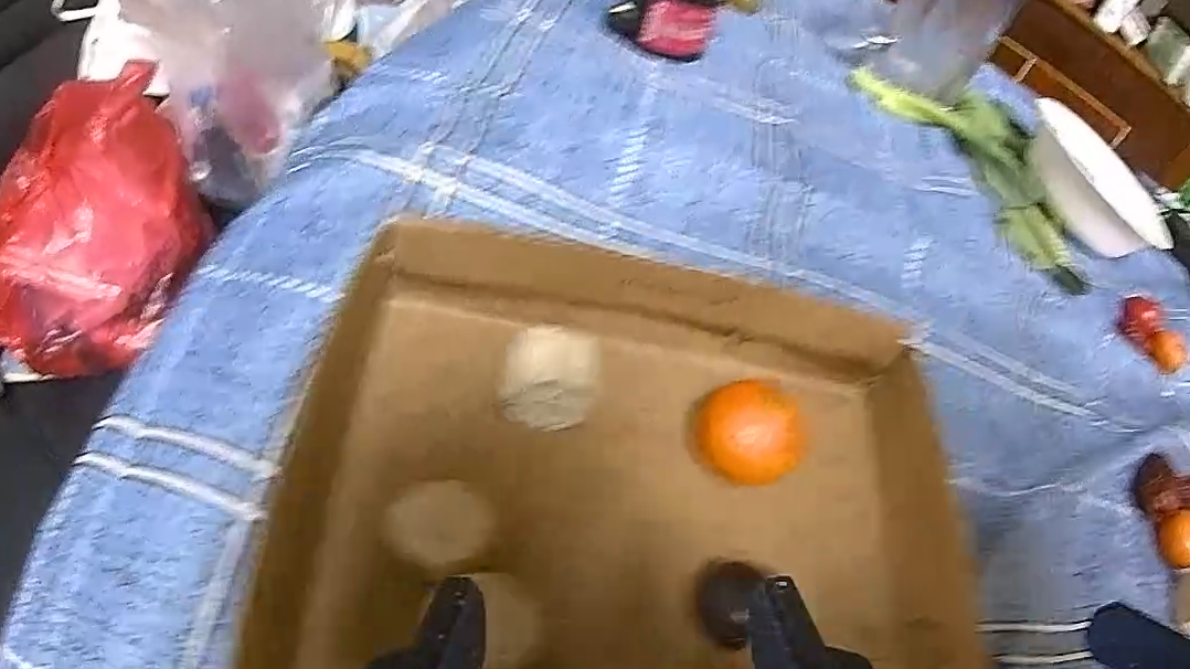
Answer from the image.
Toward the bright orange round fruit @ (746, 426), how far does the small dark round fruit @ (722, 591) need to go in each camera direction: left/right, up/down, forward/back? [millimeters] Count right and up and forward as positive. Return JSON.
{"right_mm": 11, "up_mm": 48, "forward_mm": 25}

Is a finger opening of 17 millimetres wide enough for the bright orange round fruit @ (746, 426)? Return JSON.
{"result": false}

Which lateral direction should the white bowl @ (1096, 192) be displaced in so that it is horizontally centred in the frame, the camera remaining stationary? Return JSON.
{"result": "left"}

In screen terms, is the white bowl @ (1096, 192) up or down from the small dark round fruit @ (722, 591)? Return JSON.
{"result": "up"}

